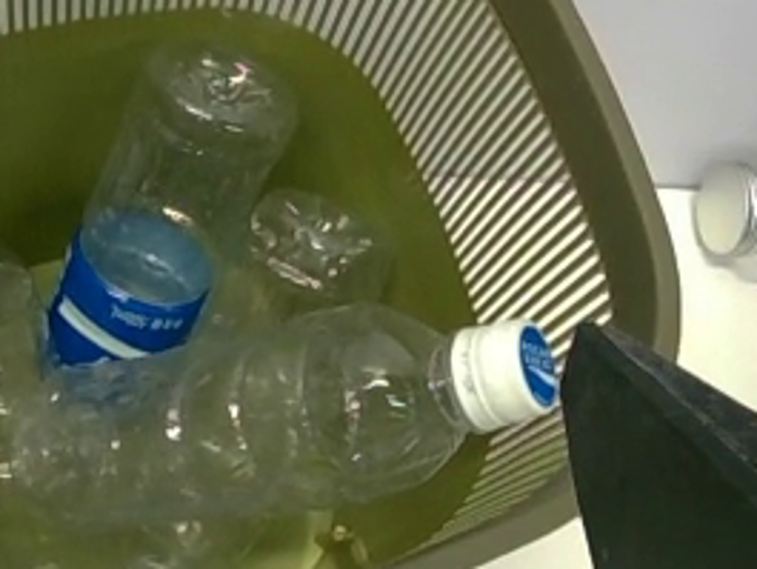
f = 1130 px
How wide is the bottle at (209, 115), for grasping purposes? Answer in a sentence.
My estimate is 53 mm.
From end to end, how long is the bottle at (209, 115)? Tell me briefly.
137 mm.
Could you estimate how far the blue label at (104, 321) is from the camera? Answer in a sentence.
It's roughly 462 mm from the lens.
